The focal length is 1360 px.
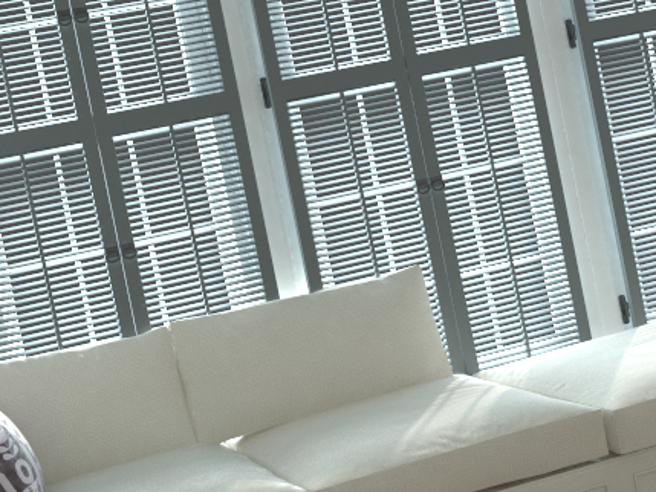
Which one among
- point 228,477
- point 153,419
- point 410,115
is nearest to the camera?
point 228,477

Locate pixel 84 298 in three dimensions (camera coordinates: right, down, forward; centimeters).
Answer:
(-69, 15, 384)

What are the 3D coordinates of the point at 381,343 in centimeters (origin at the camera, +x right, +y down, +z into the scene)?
(15, 27, 387)

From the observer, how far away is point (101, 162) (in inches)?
148

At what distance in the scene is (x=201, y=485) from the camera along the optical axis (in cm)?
323

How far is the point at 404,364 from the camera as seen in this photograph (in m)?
3.90

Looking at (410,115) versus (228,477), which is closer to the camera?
(228,477)

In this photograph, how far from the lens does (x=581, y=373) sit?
3758 millimetres

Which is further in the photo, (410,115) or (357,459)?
(410,115)

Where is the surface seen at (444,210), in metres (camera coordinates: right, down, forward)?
(0.34, -0.11, 4.10)

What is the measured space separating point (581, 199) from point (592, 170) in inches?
3.9

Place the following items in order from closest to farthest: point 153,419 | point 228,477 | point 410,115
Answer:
point 228,477
point 153,419
point 410,115

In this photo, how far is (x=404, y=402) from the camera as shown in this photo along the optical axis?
147 inches

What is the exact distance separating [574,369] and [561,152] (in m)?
0.79

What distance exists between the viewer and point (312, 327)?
12.6ft

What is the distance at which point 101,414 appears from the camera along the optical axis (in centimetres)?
361

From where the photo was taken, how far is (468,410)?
3.50 m

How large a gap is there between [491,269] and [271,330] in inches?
30.0

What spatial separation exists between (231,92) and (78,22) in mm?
482

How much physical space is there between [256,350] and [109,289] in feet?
1.45

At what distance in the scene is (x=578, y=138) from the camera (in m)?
4.31

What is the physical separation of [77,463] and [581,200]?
1781 mm
